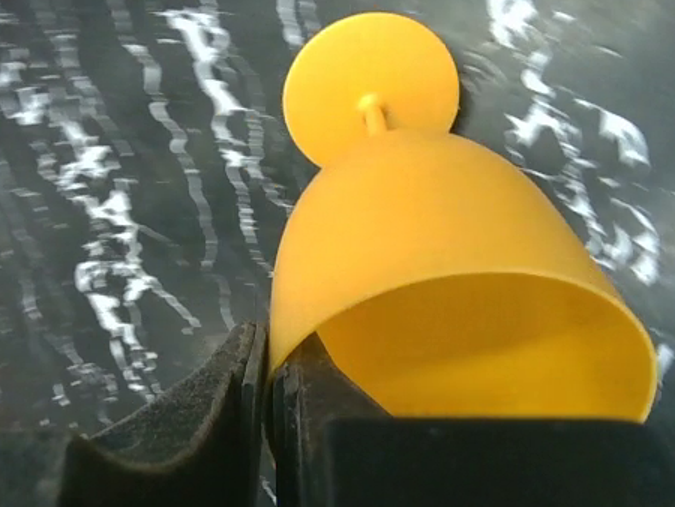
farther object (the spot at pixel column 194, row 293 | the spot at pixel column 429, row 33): the spot at pixel column 194, row 293
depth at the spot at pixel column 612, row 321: 129 mm
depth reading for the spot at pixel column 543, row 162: 276 mm
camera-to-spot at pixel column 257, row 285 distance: 336 mm
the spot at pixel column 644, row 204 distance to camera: 268 mm
